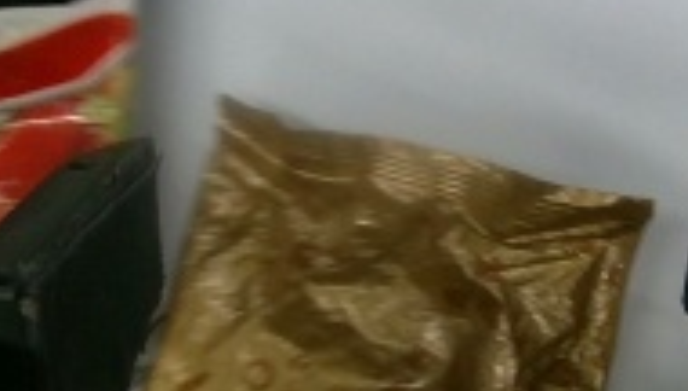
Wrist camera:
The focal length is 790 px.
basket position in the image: no basket in view
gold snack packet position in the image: (378,389)
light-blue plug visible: N
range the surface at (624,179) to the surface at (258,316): 8.6 centimeters
